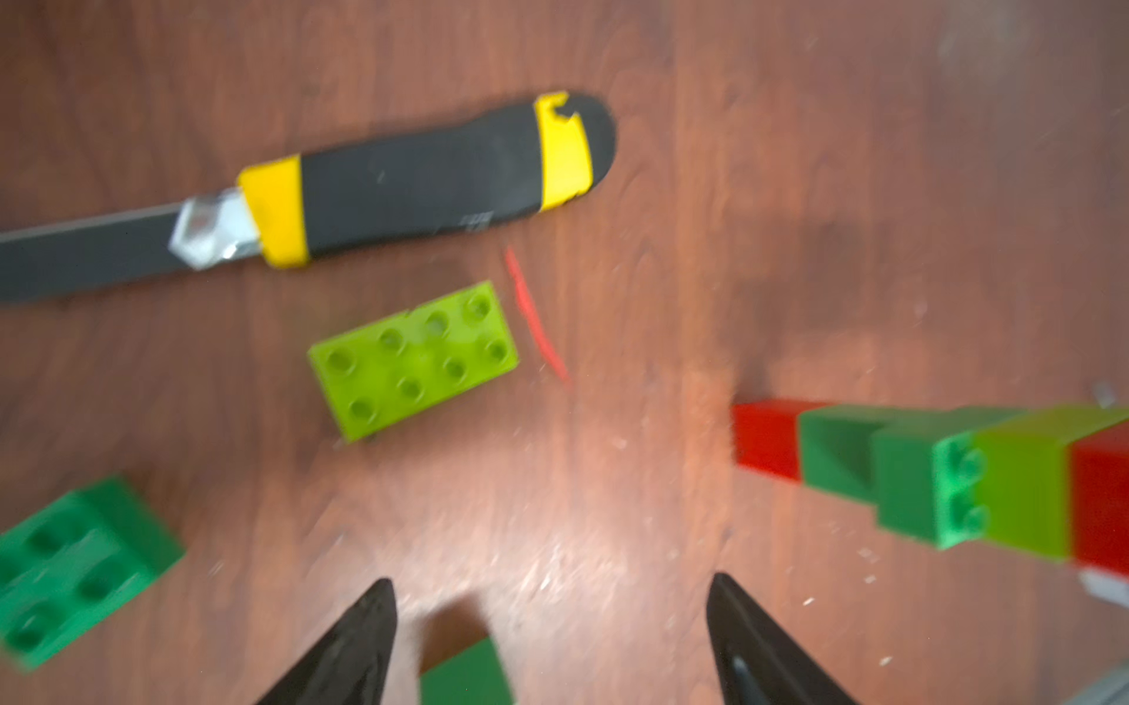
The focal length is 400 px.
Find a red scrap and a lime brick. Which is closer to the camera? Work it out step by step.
Red scrap: pixel (527, 306), depth ≈ 17.2 cm
Lime brick: pixel (397, 365), depth ≈ 13.6 cm
Compare the depths: 13.6 < 17.2
Answer: lime brick
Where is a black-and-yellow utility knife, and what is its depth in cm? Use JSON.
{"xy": [491, 170], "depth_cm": 14.8}
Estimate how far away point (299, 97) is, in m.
0.141
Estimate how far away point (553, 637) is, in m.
0.178
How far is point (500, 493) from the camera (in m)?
0.168
